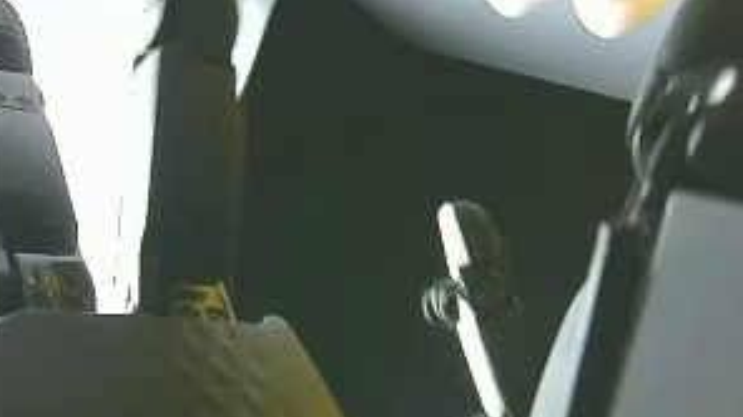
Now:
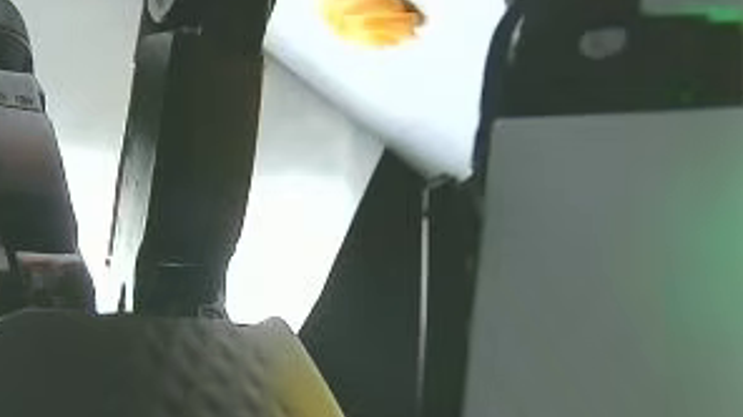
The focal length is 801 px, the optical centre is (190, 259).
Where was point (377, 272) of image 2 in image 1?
[298, 83]
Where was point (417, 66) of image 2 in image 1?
out of view
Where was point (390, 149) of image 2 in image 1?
out of view
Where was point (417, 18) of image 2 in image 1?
out of view
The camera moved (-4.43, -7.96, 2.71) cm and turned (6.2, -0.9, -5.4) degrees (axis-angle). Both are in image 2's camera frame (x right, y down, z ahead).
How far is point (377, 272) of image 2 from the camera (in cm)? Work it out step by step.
Match in image 1: (298, 83)
Lens distortion: small
Corrected for the turn = (298, 83) rotated by (-6.2, 0.9, 5.4) degrees = (321, 183)
Parallax in y = 183 − 272 = -89 px
Pixels from centre = 183 − 259 = -76 px
Depth = (focal length × move down − pixels from centre × move ahead) / parallax = (801 × (-7.96) − (-76) × 2.71) / (-89) = (-6375.96 − (-205.96)) / (-89) = -6170 / (-89) = 69.3 cm
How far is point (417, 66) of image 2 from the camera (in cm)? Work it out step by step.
Match in image 1: out of view, so can't triangulate
Depth ≈ 37.3 cm
